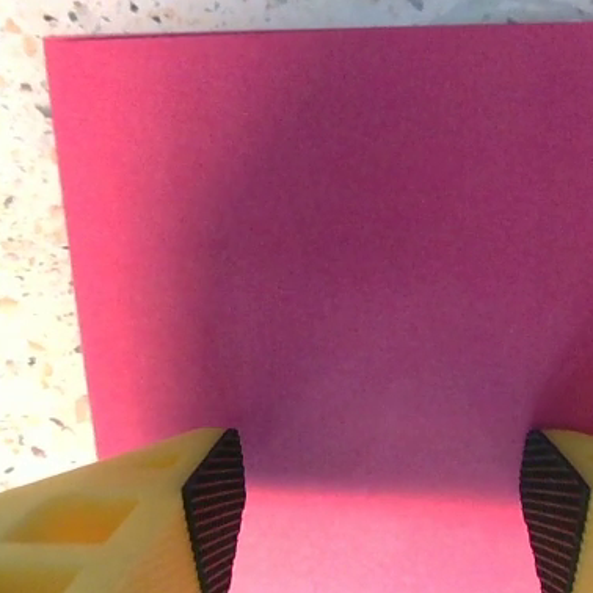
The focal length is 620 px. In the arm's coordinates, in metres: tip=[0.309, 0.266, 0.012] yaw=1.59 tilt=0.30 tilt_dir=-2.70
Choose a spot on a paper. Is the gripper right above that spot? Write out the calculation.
Paper: pixel (377, 250)
Spot straight below the gripper: (384, 452)
Gap right in the image ≈ -0.001 m
Gap up in the image ≈ 0.033 m
Image right, in the arm's axes = (cos(yaw), sin(yaw)) = (cos(1.59), sin(1.59)) = (-0.019, 1.000)
Image up, in the arm's axes = (-sin(yaw), cos(yaw)) = (-1.000, -0.019)
Move = gap right · image right + gap up · image up = -0.001 · (-0.019, 1.000) + 0.033 · (-1.000, -0.019) = (-0.033, -0.002) m
New position = tip + move = (0.309, 0.266) + (-0.033, -0.002) = (0.276, 0.264) m
Distance to move = √((-0.033)² + (-0.002)²) = 0.033 m
Lined up (within 0.02 m)? 0.033 ≥ 0.02, so no
